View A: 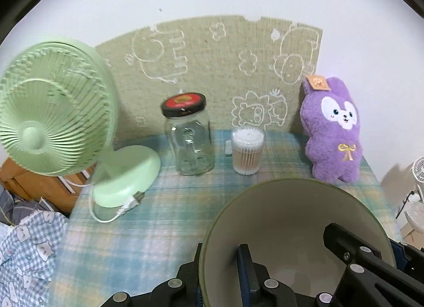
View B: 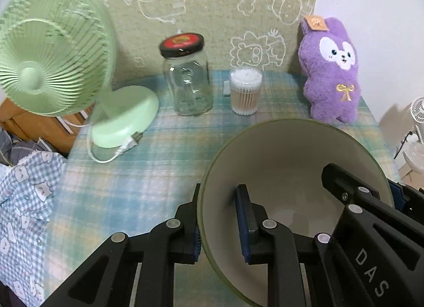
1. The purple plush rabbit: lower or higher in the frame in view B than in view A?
higher
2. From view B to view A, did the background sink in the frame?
yes
